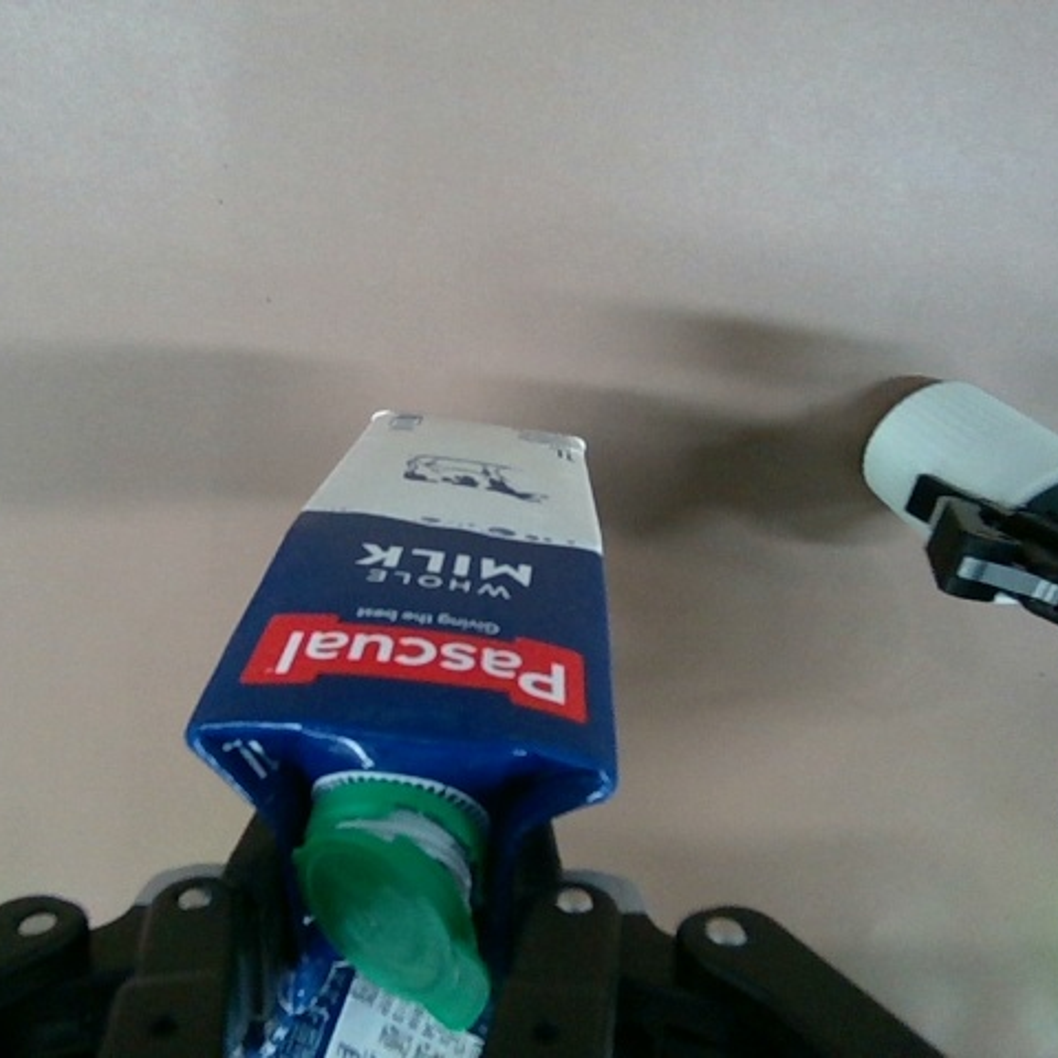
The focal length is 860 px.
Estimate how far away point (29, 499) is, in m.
0.475
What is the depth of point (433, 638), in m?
0.151
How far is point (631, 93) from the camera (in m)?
0.409
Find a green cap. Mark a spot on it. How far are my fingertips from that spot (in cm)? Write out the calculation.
Where the fingertips would meet: at (405, 861), depth ~ 16.4 cm
Green cap: at (391, 854), depth ~ 12.4 cm
Forward = object depth - fingertip depth = 12.4 - 16.4 = -4.0 cm
Right of the fingertips ~ 0.1 cm
Down from the fingertips ~ -1.6 cm
Distance = sqrt(forward**2 + right**2 + down**2) = sqrt((-4.0)**2 + 0.1**2 + (-1.6)**2) = 4.3 cm
